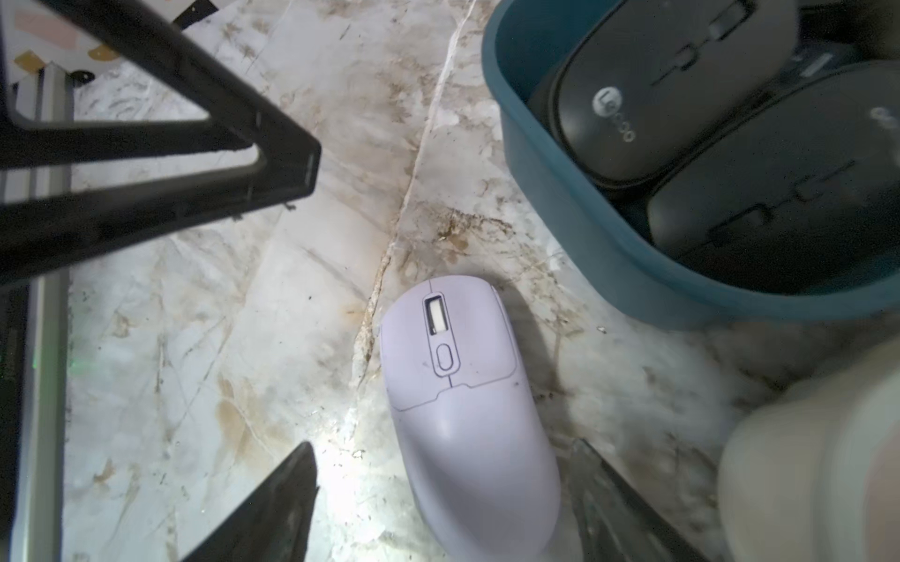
> When laying out callouts, which side of the topmost black mouse at pixel column 670, row 63, right or left, is nearer the gripper?
left
> If you ran np.flipud on the photo, which side would the topmost black mouse at pixel column 670, row 63 appear on, right or left?
right
